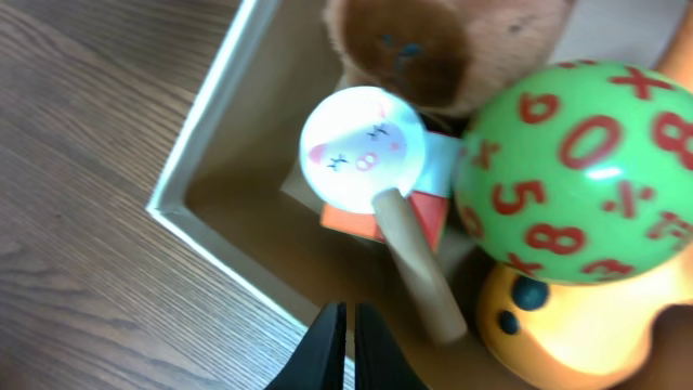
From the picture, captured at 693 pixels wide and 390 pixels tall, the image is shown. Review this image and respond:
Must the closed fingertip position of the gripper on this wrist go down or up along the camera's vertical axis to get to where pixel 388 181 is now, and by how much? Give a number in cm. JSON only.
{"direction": "up", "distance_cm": 3.9}

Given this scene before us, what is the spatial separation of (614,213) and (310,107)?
131 millimetres

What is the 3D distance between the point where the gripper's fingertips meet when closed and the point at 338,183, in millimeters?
58

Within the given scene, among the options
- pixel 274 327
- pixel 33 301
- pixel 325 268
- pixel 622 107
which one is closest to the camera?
pixel 622 107

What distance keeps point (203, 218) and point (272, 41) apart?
6.6cm

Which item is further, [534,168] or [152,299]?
[152,299]

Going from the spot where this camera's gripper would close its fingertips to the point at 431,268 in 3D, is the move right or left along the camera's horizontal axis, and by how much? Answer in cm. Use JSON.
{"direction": "right", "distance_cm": 3.2}

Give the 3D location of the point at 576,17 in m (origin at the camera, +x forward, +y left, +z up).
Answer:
(0.170, -0.114, 0.086)

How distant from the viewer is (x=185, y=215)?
0.400 feet

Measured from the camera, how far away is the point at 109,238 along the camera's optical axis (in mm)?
247

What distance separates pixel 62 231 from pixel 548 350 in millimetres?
312

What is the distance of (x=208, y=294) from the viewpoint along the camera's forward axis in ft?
0.757

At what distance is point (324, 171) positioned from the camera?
13.9 cm

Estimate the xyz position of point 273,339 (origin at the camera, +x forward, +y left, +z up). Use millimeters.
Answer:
(222, 44, -93)

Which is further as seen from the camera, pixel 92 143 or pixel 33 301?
pixel 33 301

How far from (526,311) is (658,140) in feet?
0.248

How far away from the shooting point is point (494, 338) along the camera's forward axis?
141 millimetres

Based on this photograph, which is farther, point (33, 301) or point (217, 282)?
point (33, 301)

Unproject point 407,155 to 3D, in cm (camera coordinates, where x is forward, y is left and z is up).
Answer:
(13.1, -2.4, 1.4)

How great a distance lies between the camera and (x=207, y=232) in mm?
121

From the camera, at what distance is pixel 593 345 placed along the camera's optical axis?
122mm

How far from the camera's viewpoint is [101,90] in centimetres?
24.0

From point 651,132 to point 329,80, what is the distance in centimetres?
13.3

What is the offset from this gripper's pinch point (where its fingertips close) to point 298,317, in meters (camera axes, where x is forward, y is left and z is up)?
(0.015, 0.014, -0.004)

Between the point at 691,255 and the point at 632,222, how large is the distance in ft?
0.190

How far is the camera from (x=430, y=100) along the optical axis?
106mm

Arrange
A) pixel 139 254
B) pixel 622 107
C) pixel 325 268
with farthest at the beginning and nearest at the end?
1. pixel 139 254
2. pixel 325 268
3. pixel 622 107
